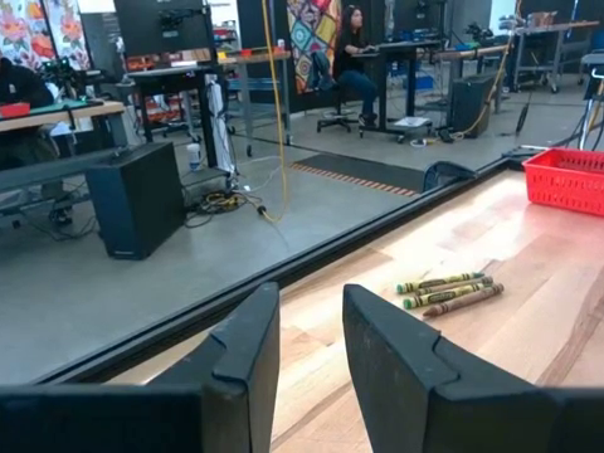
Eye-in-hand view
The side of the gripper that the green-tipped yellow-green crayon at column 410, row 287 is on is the right.
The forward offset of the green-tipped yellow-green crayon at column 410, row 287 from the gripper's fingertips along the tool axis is 25.8 centimeters.
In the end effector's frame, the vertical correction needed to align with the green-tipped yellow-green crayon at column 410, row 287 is 13.2 centimeters down.
